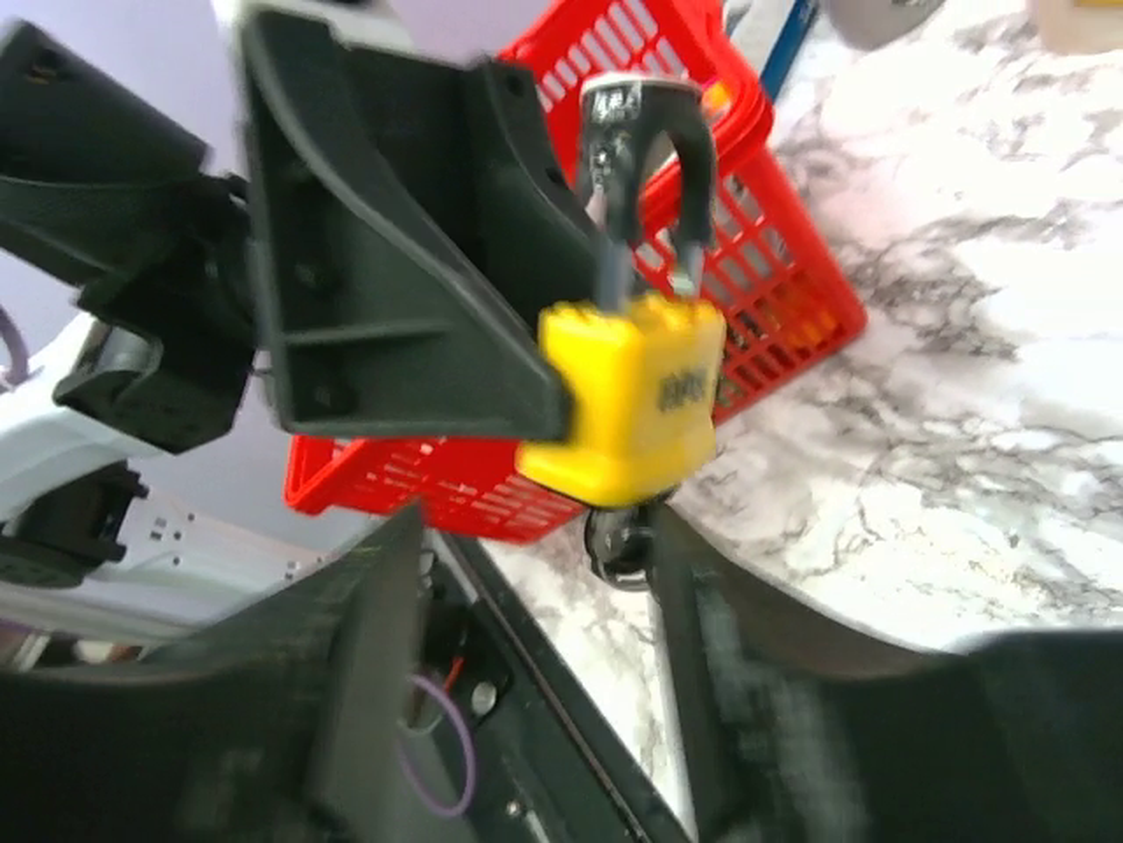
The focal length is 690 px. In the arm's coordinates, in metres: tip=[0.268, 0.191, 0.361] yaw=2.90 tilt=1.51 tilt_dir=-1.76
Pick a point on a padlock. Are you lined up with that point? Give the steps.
Padlock: at (623, 396)
Where the gripper would land if lowered vertically: (598, 546)
Error right in the picture ≈ 0.034 m
Error up in the picture ≈ 0.007 m
Picture right, in the arm's axes = (cos(yaw), sin(yaw)) = (cos(2.90), sin(2.90)) = (-0.971, 0.239)
Picture up, in the arm's axes = (-sin(yaw), cos(yaw)) = (-0.239, -0.971)
Move = error right * picture right + error up * picture up = 0.034 * (-0.971, 0.239) + 0.007 * (-0.239, -0.971) = (-0.035, 0.001) m
Goal = tip + move = (0.268, 0.191) + (-0.035, 0.001) = (0.233, 0.192) m
Length of the move = sqrt((-0.035)^2 + 0.001^2) = 0.035 m
Lined up (within 0.02 m)? 0.035 >= 0.02, so no
